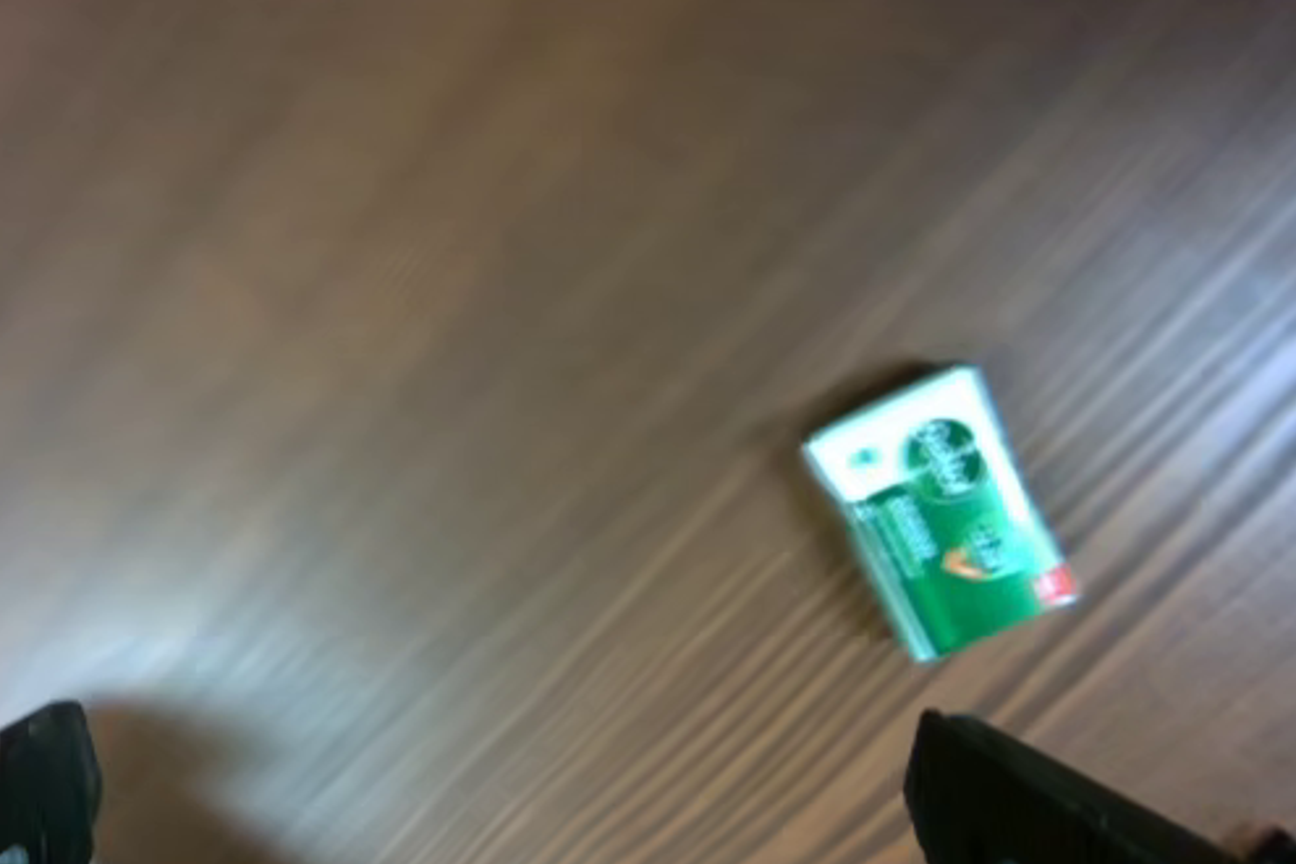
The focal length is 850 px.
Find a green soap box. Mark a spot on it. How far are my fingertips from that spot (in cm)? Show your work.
Where the fingertips would meet: at (521, 747), depth ≈ 9.5 cm
Green soap box: at (912, 462), depth ≈ 27.9 cm
Ahead = object depth − fingertip depth = 27.9 − 9.5 = 18.4 cm
Right of the fingertips ≈ 12.8 cm
Down from the fingertips ≈ -2.6 cm
Straight-line distance = √(ahead² + right² + down²) = √(18.4² + 12.8² + (-2.6)²) = 22.6 cm
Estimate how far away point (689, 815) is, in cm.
33.1
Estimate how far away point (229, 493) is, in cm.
34.6
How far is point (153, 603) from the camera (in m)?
0.357
